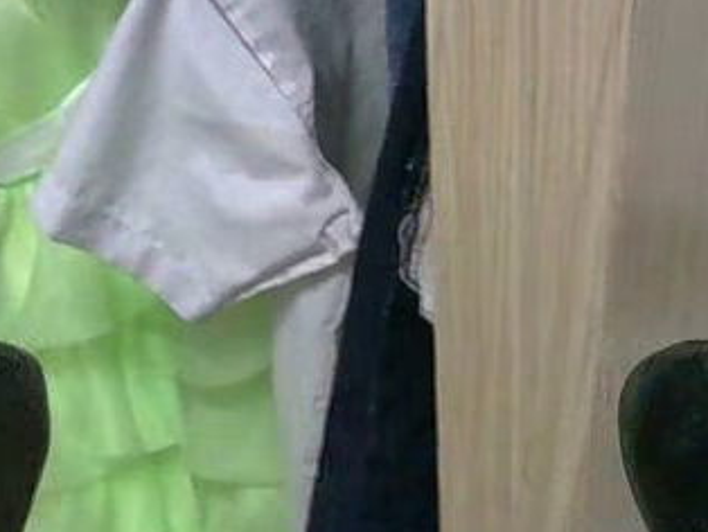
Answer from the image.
### Find the depth of the surface at (89, 440). [centimeters]
61.1

### Camera-wise, the surface at (551, 291) or the surface at (688, 490), which is closer?
surface at (688, 490)

### So how far is the surface at (116, 66) from the surface at (1, 82)? [centimeters]
20.4

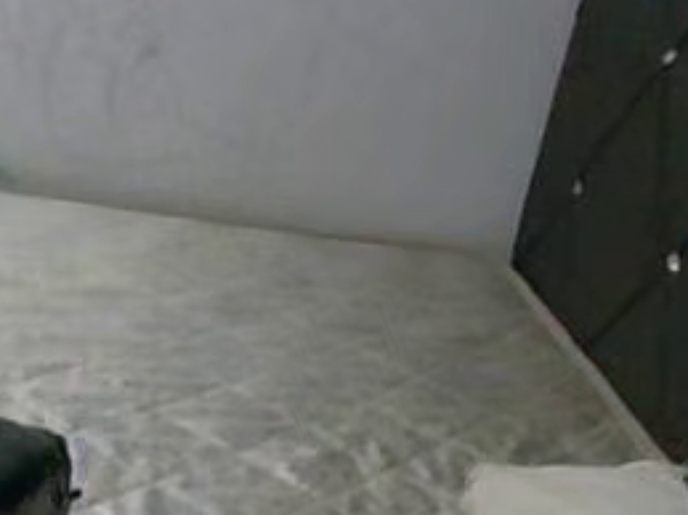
### Find the depth of the surface at (564, 94). [centimeters]
138.6

### Camera-wise, the surface at (503, 383) or the surface at (35, 436), which is closer?
surface at (35, 436)

### So how far is the surface at (564, 94) from the surface at (646, 351)? [centimeters]
41.3

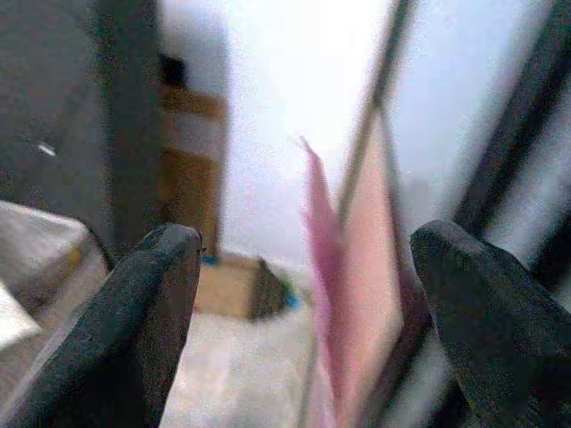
### Find the depth of the surface at (255, 384). [centimeters]
89.4

### Camera-wise, the surface at (522, 399) or the surface at (384, 53), which is closer?
surface at (522, 399)

### So how far is the surface at (522, 399) from the surface at (255, 384)? [centimeters]
93.0

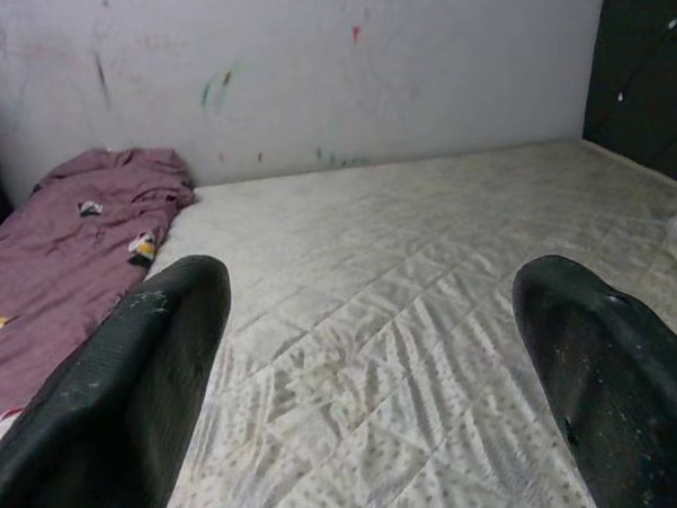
### Find the depth of the surface at (254, 270). [centimeters]
91.3

### Camera-wise, the surface at (517, 232) or the surface at (374, 350), which is closer?
surface at (374, 350)

### So how far is the surface at (517, 232) from the surface at (254, 270)? [centimeters]
54.4

